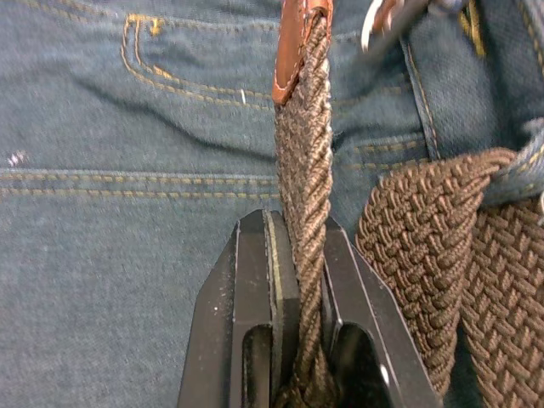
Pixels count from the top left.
Q1. Is pixel <496, 99> or is the brown belt @ <301, 161> the farther one from the camera? Answer in a sentence.
A1. Of the two, pixel <496, 99> and the brown belt @ <301, 161>, the farther is pixel <496, 99>.

Q2. how much further is pixel <212, 31> than pixel <280, 109> from the cam
Tell me briefly.
A2. Relative to pixel <280, 109>, pixel <212, 31> is further back by 7 cm.

Q3. How far away from the viewer does pixel <140, 93> sit? Tell me briefly.
A3. The picture puts pixel <140, 93> at a depth of 16 cm.

Q4. please estimate depth for pixel <427, 82>
Tell me briefly.
A4. In camera coordinates, pixel <427, 82> has a depth of 13 cm.

Q5. Give me the depth of pixel <219, 284>. Tell me briefly.
A5. Pixel <219, 284> appears at a camera distance of 6 cm.

Q6. How far from the camera would you say pixel <430, 127> is? Answer in a sentence.
A6. The estimated depth of pixel <430, 127> from the camera is 12 cm.

Q7. What's the spatial distance between pixel <427, 82> and the brown belt @ <301, 161>? Answer in a sentence.
A7. In the real scene, pixel <427, 82> and the brown belt @ <301, 161> are separated by 9 cm, point to point.

